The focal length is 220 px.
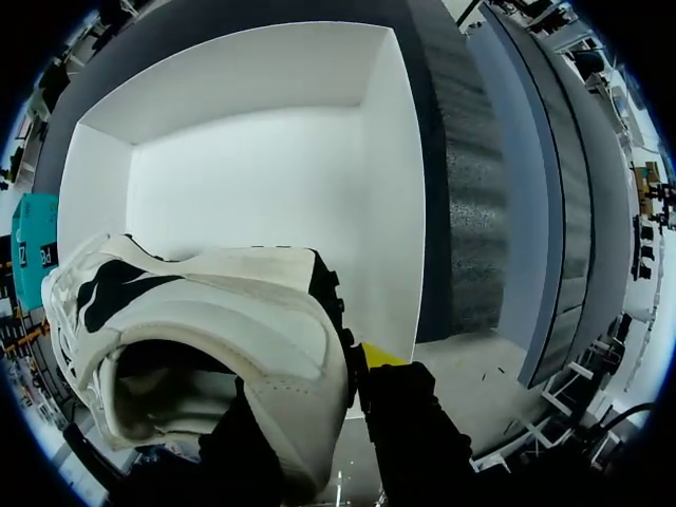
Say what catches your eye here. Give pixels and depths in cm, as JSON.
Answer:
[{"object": "white shoebox", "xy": [265, 180], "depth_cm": 24.4}]

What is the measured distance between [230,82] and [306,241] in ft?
0.676

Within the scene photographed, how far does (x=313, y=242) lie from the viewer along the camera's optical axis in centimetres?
25.6

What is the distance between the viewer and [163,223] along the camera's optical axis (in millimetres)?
239

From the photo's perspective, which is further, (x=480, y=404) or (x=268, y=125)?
(x=480, y=404)

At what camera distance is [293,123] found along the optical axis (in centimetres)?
23.7

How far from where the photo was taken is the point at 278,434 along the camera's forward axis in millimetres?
52

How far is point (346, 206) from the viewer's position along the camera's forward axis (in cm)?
25.3

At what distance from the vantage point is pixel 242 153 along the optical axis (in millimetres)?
238

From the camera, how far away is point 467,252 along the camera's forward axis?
275mm

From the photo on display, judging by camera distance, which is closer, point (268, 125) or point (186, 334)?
point (186, 334)

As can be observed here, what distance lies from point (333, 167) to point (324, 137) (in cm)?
4.1

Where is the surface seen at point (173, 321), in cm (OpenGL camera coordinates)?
(-6.2, -2.4, -6.6)

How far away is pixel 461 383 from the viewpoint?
3.924 feet

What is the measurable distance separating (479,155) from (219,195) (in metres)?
0.368

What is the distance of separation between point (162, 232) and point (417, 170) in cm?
31.5

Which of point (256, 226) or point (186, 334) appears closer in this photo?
point (186, 334)

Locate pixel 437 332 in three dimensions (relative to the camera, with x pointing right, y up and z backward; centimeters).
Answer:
(14.7, -10.5, -28.5)
